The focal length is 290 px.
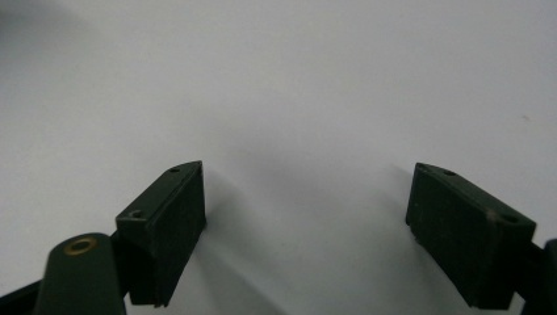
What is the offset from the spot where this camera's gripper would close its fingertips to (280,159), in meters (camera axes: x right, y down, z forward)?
(-0.008, -0.006, 0.004)

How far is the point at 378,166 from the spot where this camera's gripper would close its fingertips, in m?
0.03

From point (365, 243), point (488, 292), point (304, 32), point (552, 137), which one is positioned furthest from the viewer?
point (304, 32)

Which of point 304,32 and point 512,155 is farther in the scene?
point 304,32

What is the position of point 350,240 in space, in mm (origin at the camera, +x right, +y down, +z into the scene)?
(25, 29, 101)

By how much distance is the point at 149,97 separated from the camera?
0.437 ft

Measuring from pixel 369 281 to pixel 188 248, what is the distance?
0.06m

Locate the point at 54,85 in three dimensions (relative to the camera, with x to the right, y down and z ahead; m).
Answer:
(-0.109, -0.035, 0.138)

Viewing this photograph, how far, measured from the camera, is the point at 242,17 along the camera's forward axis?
16.2 centimetres

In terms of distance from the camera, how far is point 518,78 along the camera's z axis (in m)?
0.14

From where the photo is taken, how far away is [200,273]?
9.6cm

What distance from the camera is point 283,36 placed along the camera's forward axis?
15.4cm

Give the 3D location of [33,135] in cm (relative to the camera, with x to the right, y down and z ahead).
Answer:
(-10.7, -0.9, 12.4)

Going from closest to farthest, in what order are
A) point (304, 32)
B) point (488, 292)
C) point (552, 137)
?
point (488, 292) < point (552, 137) < point (304, 32)

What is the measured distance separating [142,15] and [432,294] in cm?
19.4

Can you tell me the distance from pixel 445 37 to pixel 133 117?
0.16m

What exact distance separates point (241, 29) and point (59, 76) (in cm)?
9.5

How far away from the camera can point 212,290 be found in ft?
0.30

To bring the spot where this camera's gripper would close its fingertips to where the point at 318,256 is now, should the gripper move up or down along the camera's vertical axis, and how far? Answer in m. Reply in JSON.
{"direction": "down", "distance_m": 0.028}

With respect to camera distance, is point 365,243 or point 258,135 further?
point 258,135

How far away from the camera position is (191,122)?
126mm

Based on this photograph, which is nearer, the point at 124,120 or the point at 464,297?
the point at 464,297

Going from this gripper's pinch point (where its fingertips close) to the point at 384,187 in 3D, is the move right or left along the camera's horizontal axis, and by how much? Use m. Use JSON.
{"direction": "right", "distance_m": 0.032}

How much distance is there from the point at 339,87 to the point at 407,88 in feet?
0.11

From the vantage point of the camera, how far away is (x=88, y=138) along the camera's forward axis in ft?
0.40

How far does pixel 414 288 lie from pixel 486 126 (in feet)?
0.26

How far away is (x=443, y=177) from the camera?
2.95 inches
